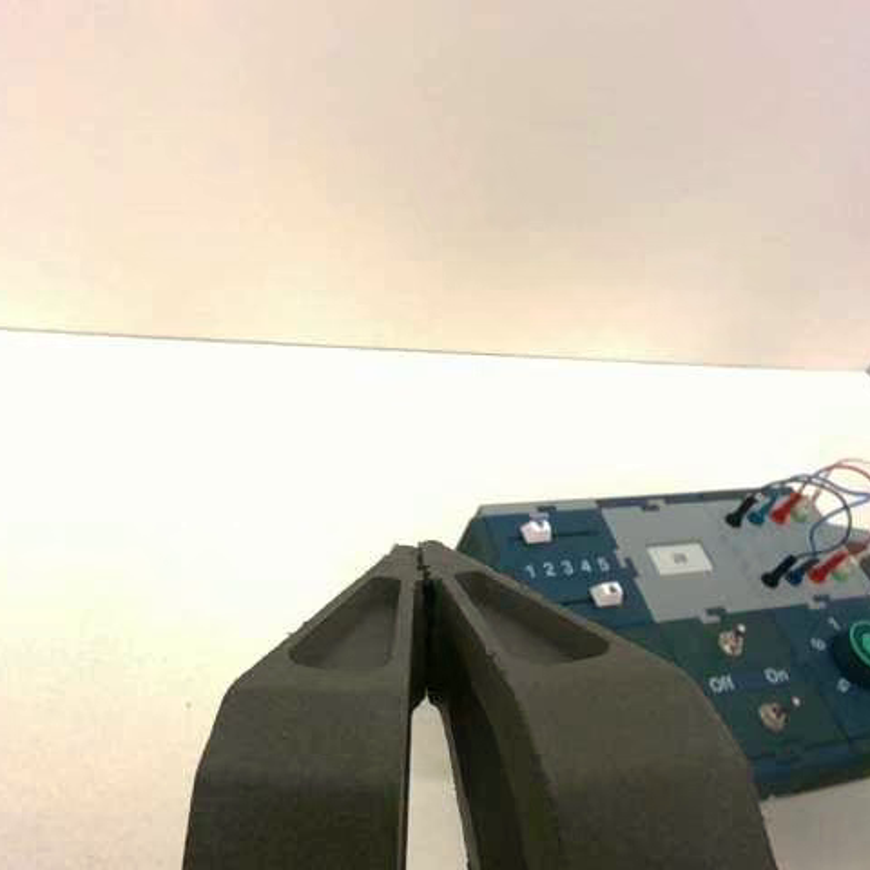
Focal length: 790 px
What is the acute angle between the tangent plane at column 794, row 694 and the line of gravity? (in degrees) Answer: 89
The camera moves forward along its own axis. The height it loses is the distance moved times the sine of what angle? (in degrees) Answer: 44
